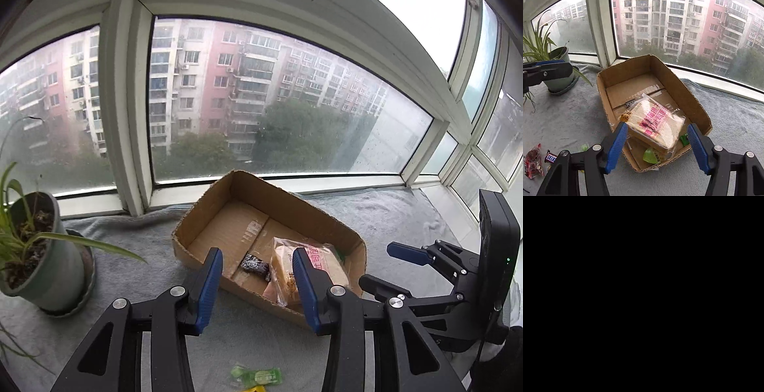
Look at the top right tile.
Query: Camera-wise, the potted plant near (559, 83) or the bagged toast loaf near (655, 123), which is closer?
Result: It's the bagged toast loaf.
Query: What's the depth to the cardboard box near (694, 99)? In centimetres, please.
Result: Approximately 22.7cm.
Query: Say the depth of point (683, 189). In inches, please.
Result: I'd say 6.8in.
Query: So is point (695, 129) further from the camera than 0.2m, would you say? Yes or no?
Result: No.
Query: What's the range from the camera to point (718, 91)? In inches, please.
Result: Estimated at 12.5in.
